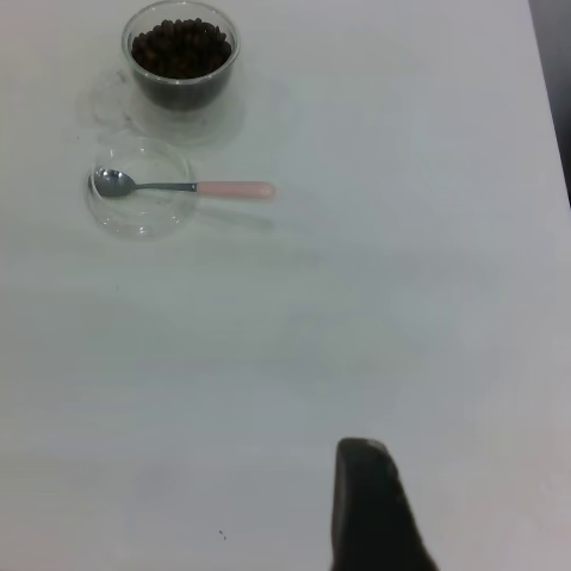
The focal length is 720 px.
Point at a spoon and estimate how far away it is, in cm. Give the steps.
Position in the image: (112, 182)
Opposite edges: (92, 182), (269, 184)
Span in pixels = sqrt((269 - 92)^2 + (184 - 182)^2) = 177 px
Actual span ≈ 13.8 cm
Distance from the camera = focal length * actual span / span in pixels = 720 * 13.8 / 177 = 56.1 cm
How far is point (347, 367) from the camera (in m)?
0.496
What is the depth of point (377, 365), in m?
0.497
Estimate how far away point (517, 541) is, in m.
0.444
